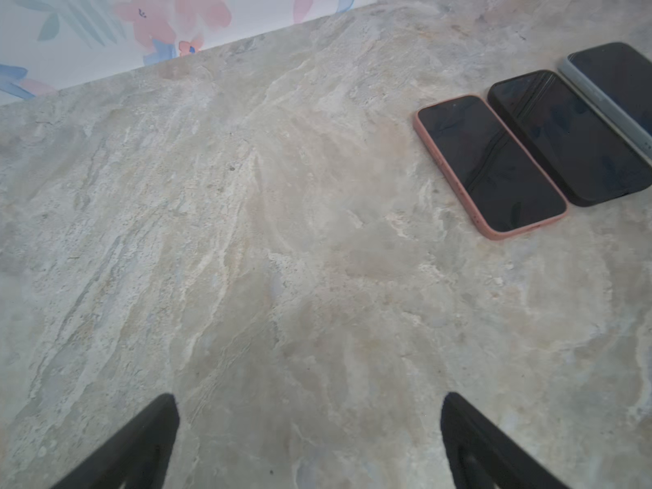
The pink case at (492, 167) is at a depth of 26.1 centimeters.
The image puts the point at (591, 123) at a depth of 28.0 centimeters.
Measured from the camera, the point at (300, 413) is 18.3 centimeters away.
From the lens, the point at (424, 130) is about 28.4 centimeters away.
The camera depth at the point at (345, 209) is 25.6 centimeters.
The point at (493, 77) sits 33.2 centimeters from the camera.
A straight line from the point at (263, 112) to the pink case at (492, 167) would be 24.7 centimeters long.
